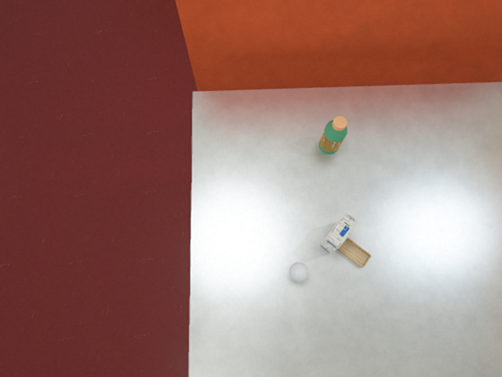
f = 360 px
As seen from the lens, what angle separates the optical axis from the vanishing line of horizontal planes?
Around 72°.
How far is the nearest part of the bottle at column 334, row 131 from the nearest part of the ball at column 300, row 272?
Around 280 millimeters.
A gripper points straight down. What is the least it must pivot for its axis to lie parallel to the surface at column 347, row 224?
Around 90°.
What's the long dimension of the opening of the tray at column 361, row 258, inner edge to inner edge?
Around 63 millimeters.
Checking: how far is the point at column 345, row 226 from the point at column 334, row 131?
Around 215 millimeters.
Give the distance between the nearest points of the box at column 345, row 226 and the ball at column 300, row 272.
Around 60 millimeters.
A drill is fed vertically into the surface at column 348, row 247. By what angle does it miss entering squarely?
Around 0°.
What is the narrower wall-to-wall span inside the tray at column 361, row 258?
Around 31 millimeters.
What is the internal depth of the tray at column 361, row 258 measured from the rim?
Around 8 millimeters.
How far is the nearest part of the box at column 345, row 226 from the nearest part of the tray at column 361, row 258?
Around 6 millimeters.
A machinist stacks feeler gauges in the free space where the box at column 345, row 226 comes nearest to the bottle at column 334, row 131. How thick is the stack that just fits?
Around 172 millimeters.
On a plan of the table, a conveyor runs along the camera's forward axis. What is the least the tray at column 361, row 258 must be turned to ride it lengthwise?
Around 52°.
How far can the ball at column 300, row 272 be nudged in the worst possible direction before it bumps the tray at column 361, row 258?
Around 87 millimeters.
